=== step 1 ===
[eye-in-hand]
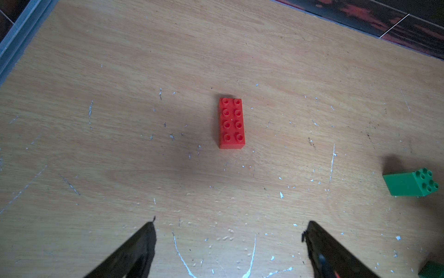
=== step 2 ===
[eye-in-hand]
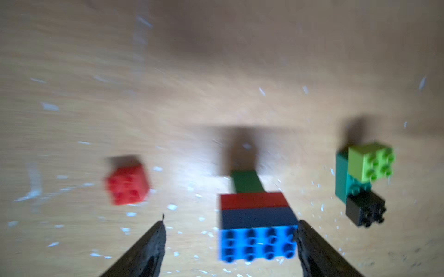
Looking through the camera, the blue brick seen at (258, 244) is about 4.7 inches away.
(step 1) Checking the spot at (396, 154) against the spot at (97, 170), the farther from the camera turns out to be the spot at (396, 154).
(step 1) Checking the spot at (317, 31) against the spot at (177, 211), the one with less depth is the spot at (177, 211).
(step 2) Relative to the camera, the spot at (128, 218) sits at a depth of 7.6 inches.
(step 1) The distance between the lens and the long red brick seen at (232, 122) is 8.2 inches.
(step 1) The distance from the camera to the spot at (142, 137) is 7.9 inches.
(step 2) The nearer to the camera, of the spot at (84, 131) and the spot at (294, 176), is the spot at (84, 131).
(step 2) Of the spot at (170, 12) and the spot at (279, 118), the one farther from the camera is the spot at (279, 118).
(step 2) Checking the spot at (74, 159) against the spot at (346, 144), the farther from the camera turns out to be the spot at (346, 144).
